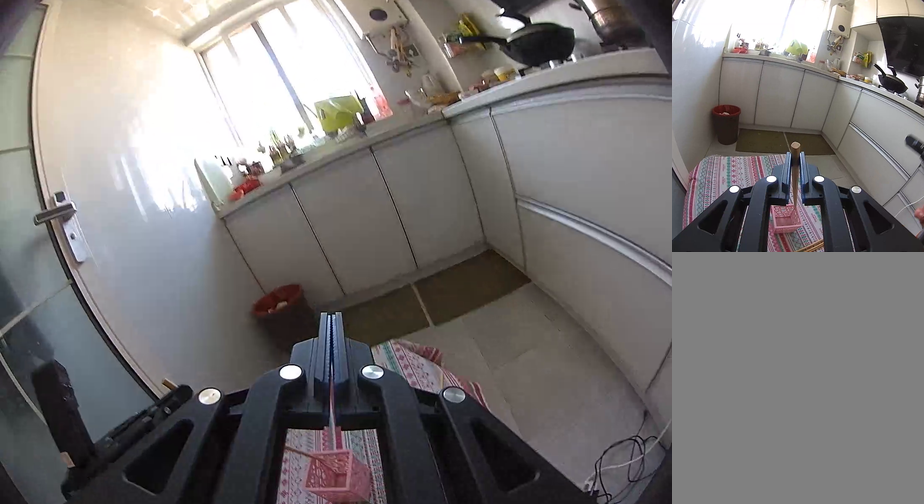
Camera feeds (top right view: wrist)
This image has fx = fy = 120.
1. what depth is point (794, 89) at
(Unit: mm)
Approx. 1100mm
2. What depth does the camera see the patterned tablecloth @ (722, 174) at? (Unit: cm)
Approx. 39.1cm
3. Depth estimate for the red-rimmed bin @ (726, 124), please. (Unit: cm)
Approx. 80.8cm
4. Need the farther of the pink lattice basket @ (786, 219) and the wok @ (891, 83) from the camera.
The wok
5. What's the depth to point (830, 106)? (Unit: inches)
Approx. 50.9in
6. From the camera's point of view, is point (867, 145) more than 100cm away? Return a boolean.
False
